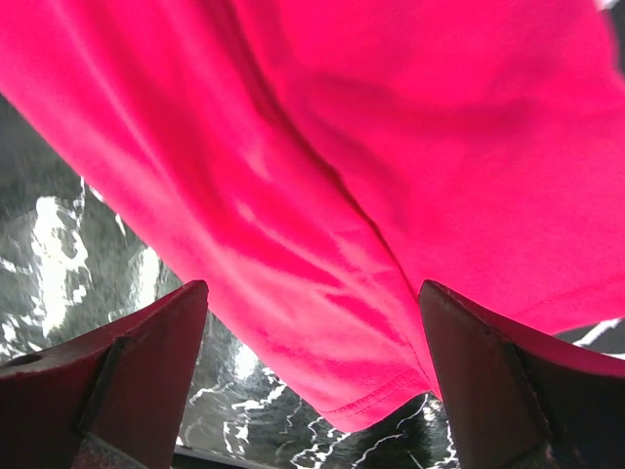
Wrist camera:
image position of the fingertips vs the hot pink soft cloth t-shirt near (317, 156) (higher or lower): lower
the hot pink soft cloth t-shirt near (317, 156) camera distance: 16.0 centimetres
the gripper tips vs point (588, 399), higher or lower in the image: higher
